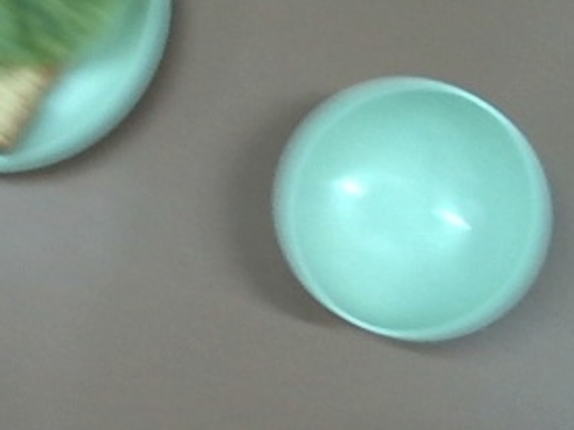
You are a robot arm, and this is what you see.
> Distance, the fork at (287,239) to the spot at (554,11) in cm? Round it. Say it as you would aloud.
not in the image
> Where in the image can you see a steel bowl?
steel bowl not found
